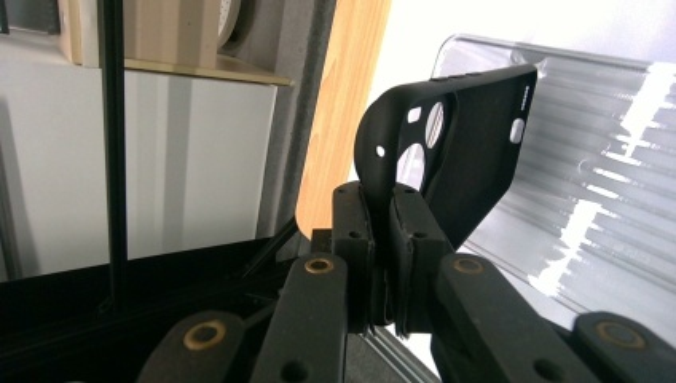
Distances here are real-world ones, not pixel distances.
**How far are pixel <346, 222> and pixel <198, 233> from each other?**
148.8 cm.

**Looking at this photo, what's the depth of pixel <332, 142>?**
39.1 cm.

**Work out whether pixel <547, 82> or pixel <351, 66> is the more distant one.**
Pixel <351, 66>.

**depth from camera for pixel <338, 273>**
6.9 cm.

**How far is it from pixel <351, 66> over to pixel <5, 182>?**
112.2 cm.

**From this vantage point, how far off is pixel <5, 182>?**
95.7 cm.

